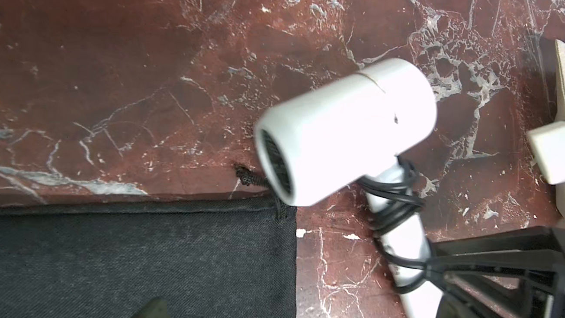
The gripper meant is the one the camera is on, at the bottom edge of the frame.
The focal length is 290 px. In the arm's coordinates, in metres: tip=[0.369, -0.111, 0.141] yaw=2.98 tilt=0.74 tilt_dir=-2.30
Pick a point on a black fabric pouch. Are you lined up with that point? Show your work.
Black fabric pouch: at (14, 288)
Spot straight below the gripper: (226, 245)
Gap right in the picture: about -0.108 m
Gap up in the picture: about -0.010 m
Picture right, in the arm's axes = (cos(yaw), sin(yaw)) = (cos(2.98), sin(2.98)) = (-0.987, 0.161)
Picture up, in the arm's axes = (-sin(yaw), cos(yaw)) = (-0.161, -0.987)
Move = gap right * picture right + gap up * picture up = -0.108 * (-0.987, 0.161) + (-0.010) * (-0.161, -0.987) = (0.108, -0.008) m
Target = tip + move = (0.369, -0.111) + (0.108, -0.008) = (0.477, -0.119) m
Length of the move = sqrt(0.108^2 + (-0.008)^2) = 0.108 m
Lined up (within 0.02 m)? 0.108 >= 0.02, so no
